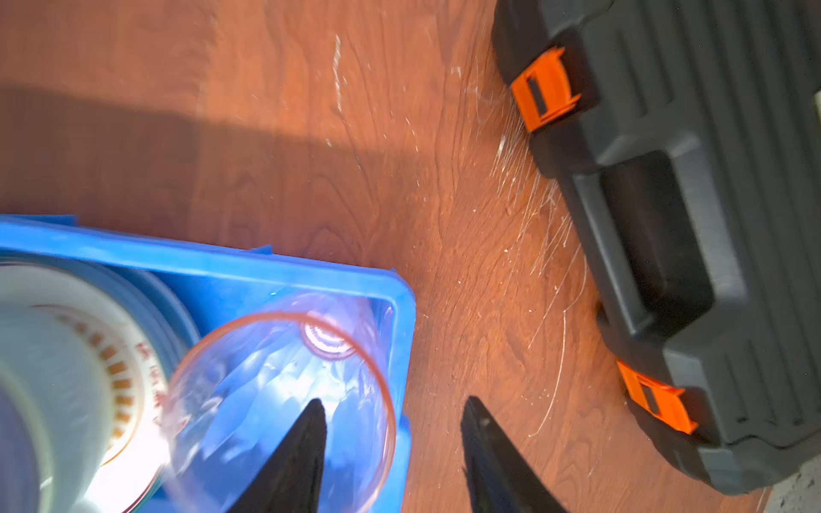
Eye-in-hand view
Before approaching the blue plastic bin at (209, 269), the arm must first move 0.091m to the left and 0.014m up.
The alignment correction needed for the orange latch at (543, 93) in the tool frame is 0.100m to the right and 0.089m up.
